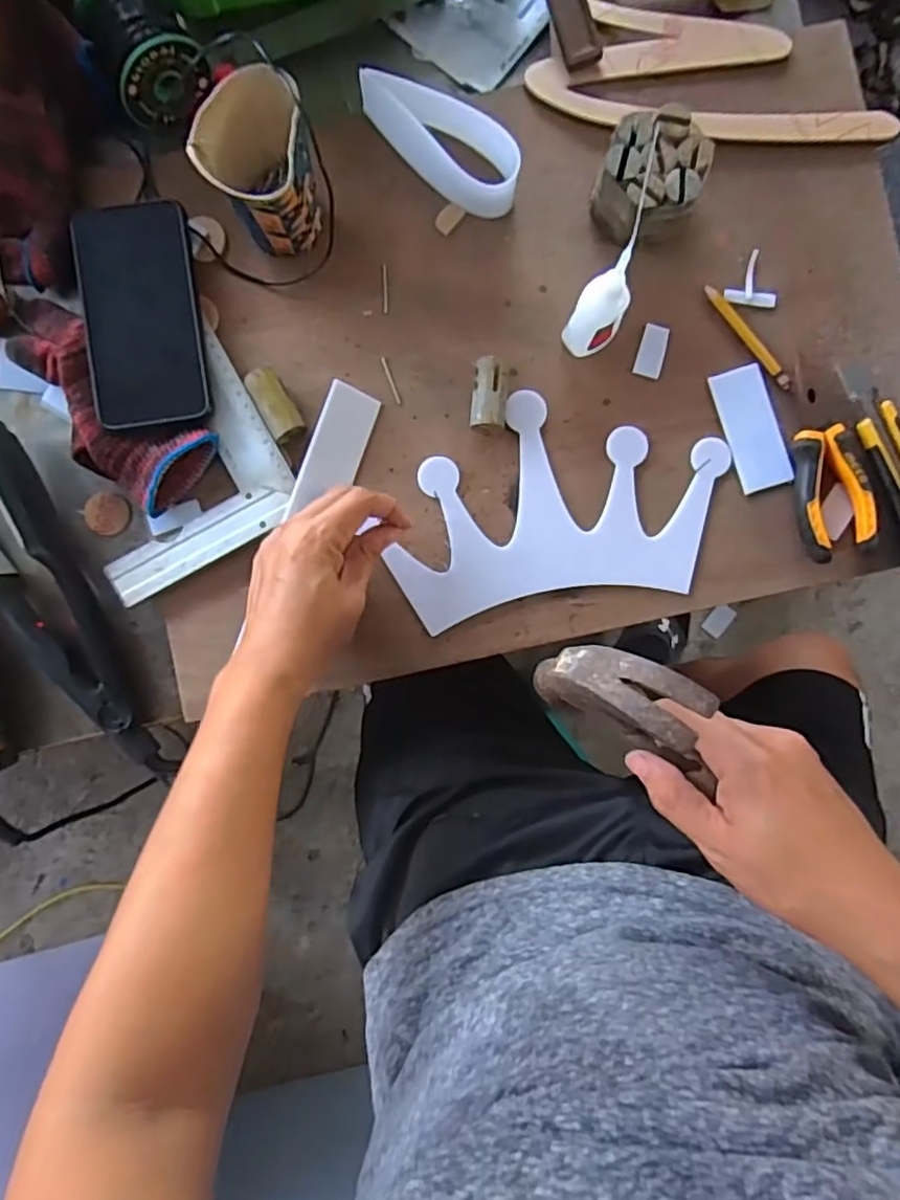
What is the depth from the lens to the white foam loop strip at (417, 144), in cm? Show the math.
Edges: (360, 92), (516, 185)
Physical span across the line of sight ≈ 13.4 cm
Apparent span = √((516 − 360)² + (185 − 92)²) = 182 px
Focal length ≈ 670 px
Depth = focal length × physical span / apparent span = 670 × 13.4 / 182 = 49.3 cm
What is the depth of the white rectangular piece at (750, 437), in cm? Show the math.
Edges: (732, 369), (770, 488)
Physical span across the line of sight ≈ 9.4 cm
Apparent span = √((770 − 732)² + (488 − 369)²) = 125 px
Depth = focal length × physical span / apparent span = 670 × 9.4 / 125 = 50.4 cm
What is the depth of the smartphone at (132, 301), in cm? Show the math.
Edges: (126, 204), (159, 427)
Physical span across the line of sight ≈ 16.2 cm
Apparent span = √((159 − 126)² + (427 − 204)²) = 225 px
Depth = focal length × physical span / apparent span = 670 × 16.2 / 225 = 48.2 cm
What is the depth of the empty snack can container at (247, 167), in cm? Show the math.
Edges: (241, 67), (288, 257)
Physical span across the line of sight ≈ 13.4 cm
Apparent span = √((288 − 241)² + (257 − 67)²) = 196 px
Depth = focal length × physical span / apparent span = 670 × 13.4 / 196 = 45.8 cm
